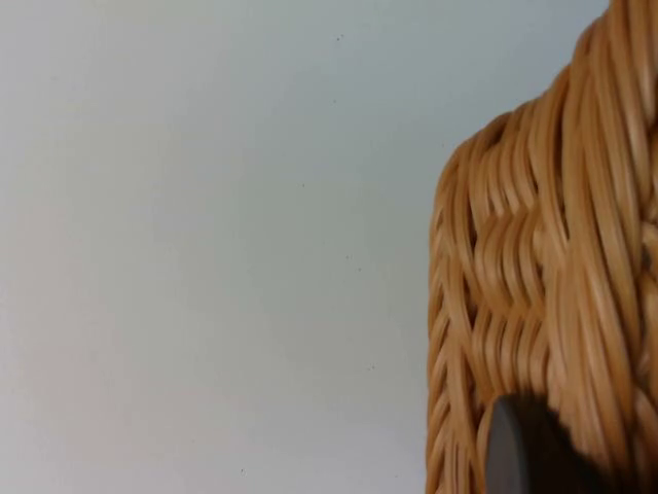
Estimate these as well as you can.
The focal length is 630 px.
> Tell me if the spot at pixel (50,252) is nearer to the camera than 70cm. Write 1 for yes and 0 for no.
1
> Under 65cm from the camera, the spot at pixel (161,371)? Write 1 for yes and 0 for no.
1
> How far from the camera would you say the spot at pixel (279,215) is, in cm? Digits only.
33.6
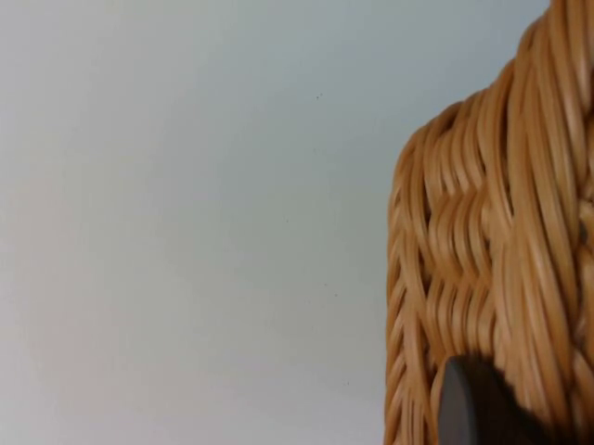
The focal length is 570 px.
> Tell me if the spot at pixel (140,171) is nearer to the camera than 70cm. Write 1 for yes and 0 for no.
1
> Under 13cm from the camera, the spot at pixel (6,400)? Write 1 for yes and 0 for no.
0
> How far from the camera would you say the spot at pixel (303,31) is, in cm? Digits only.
37.1
